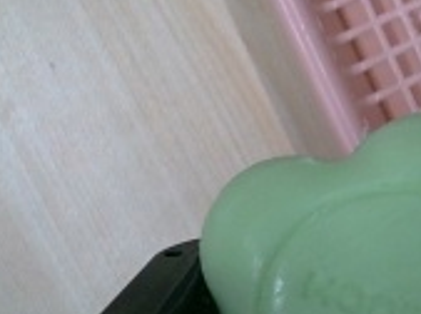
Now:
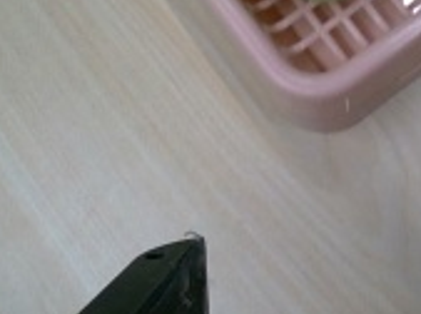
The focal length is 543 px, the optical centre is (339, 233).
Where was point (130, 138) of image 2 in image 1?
[178, 203]
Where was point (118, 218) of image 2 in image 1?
hidden
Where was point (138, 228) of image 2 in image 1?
hidden
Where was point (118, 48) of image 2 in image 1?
[178, 93]
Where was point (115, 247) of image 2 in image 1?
out of view
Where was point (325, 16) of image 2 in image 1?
out of view
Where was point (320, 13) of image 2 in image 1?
out of view
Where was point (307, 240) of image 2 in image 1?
out of view
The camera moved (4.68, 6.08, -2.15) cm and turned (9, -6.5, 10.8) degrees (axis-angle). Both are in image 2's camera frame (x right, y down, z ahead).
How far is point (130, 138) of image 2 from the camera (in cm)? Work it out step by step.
In image 1: (178, 203)
Lens distortion: small
With the camera's turn undone = (178, 203) rotated by (-9, 6.5, -10.8) degrees = (247, 312)
Shift in y = 312 − 138 = 174 px
Pixels from centre = 312 − 233 = 79 px
Depth = (focal length × move down − pixels from centre × move ahead) ÷ shift = (543 × 6.08 − 79 × (-2.15)) ÷ 174 = (3301.44 − (-169.85)) ÷ 174 = 3471.29 ÷ 174 = 19.9 cm
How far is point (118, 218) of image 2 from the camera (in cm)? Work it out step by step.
In image 1: hidden, so can't triangulate
Depth ≈ 19.7 cm
